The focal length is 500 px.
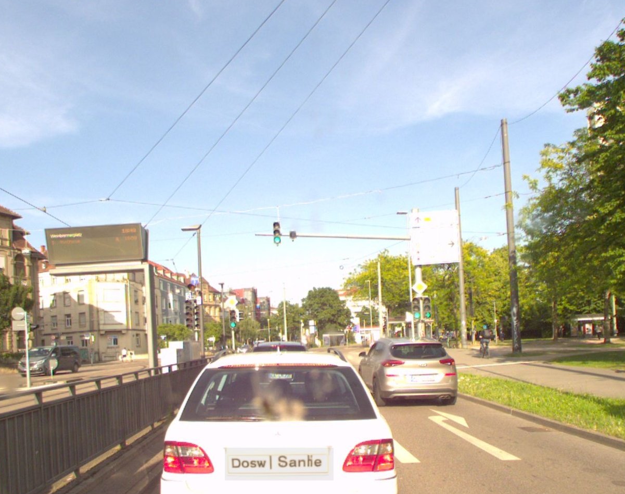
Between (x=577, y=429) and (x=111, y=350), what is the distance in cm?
7375

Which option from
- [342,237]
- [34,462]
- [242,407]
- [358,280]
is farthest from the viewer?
[358,280]

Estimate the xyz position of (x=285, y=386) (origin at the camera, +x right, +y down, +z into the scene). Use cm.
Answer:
(-23, 114, 406)

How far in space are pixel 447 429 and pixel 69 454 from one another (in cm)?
630

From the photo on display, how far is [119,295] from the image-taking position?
73636 millimetres

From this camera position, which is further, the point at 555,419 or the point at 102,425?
the point at 555,419

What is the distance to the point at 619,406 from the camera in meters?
8.99

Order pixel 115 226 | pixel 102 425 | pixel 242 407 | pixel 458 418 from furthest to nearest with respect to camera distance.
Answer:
pixel 458 418 → pixel 115 226 → pixel 102 425 → pixel 242 407

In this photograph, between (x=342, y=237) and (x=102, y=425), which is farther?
(x=342, y=237)

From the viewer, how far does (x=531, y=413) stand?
951 centimetres

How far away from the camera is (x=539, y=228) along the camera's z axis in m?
22.3

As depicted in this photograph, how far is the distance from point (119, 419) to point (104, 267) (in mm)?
3276

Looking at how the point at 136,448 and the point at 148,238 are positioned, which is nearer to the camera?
the point at 136,448

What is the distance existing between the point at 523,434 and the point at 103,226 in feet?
25.2

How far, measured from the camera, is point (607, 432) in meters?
7.41

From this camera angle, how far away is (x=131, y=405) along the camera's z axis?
654 centimetres

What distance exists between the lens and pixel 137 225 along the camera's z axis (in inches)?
340

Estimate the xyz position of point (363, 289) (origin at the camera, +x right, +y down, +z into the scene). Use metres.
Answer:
(6.75, 6.02, 70.21)

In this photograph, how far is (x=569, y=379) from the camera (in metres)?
14.2

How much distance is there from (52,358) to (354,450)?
2742cm

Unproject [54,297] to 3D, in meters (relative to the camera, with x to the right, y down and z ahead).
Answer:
(-40.40, 7.69, 75.92)

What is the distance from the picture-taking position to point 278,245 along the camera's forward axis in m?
19.5

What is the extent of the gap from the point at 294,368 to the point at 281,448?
0.60 meters
